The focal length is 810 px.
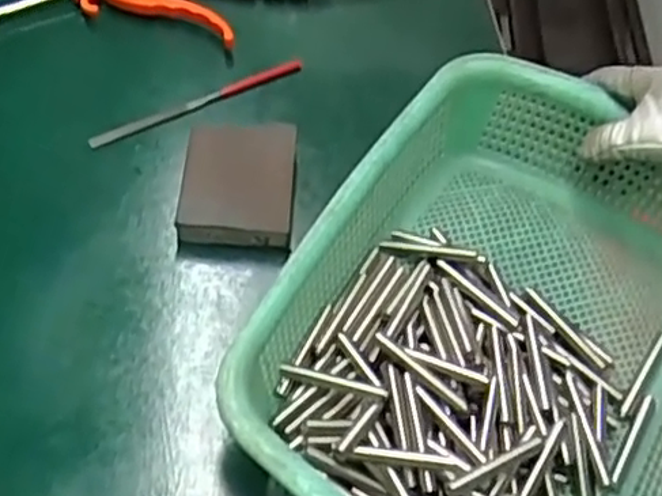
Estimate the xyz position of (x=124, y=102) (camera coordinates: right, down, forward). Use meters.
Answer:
(-0.142, -0.100, 0.543)

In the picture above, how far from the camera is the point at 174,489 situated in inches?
16.76

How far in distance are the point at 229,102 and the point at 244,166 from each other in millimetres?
73

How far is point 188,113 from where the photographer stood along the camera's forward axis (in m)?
0.55

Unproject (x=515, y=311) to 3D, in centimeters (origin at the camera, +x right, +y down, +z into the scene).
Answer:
(10.3, 3.5, 47.7)

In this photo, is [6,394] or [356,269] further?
[356,269]

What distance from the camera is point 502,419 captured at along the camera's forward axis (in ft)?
1.44

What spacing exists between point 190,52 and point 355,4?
135mm

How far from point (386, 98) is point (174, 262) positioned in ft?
0.65

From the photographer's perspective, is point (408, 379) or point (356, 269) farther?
point (356, 269)

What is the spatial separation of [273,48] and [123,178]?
15.1cm

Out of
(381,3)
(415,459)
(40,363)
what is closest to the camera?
(415,459)

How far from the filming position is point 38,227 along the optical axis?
50.3 cm

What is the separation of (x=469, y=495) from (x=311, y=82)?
0.976 feet

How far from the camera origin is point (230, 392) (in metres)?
0.38

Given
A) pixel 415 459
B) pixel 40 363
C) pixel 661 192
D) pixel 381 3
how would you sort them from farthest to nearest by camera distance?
pixel 381 3 → pixel 661 192 → pixel 40 363 → pixel 415 459

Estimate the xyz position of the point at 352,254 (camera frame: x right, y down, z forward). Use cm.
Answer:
(1.2, 0.4, 49.2)

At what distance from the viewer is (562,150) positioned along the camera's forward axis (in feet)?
1.73

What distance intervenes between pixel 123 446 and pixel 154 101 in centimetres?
23.9

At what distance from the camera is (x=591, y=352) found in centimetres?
48.1

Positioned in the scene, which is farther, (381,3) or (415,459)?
(381,3)

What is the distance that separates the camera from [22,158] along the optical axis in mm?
523

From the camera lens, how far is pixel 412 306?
480 mm
